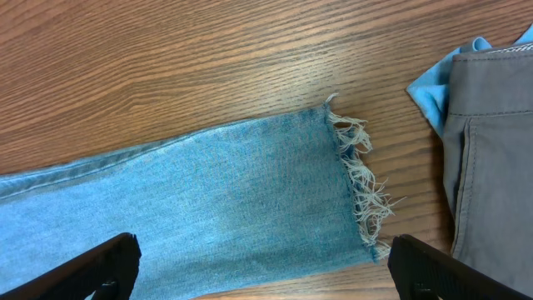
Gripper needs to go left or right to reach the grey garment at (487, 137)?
I'd say right.
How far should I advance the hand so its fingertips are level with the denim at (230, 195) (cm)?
It's 13.2 cm.
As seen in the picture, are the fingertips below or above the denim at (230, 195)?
In the picture, the fingertips are below the denim at (230, 195).
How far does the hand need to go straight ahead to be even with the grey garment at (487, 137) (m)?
The grey garment at (487, 137): 0.082 m.
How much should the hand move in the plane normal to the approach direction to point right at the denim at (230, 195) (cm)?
It's 3.1 cm left and 6.8 cm down.
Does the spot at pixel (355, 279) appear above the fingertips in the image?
No.
